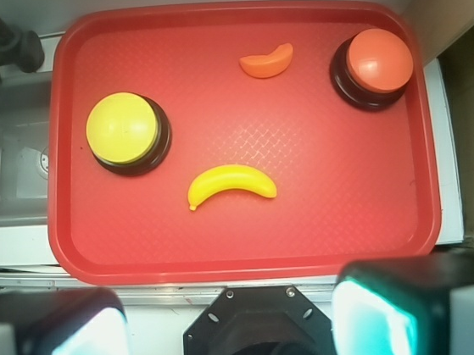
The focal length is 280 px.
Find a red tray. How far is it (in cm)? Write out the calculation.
Position in the image: (351, 227)
Edge pixels: (49, 149), (431, 133)
Size in pixels = sqrt((431 - 49)**2 + (149 - 133)**2) = 382 px
Real size ~ 41.4 cm
Distance = focal length * real size / size in pixels = 280 * 41.4 / 382 = 30.3 cm
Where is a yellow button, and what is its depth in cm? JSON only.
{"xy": [124, 128], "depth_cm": 27.5}
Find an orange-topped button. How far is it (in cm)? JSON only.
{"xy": [379, 63], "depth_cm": 28.1}
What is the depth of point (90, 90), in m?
0.308
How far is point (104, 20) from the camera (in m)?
0.301
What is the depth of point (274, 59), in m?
0.302
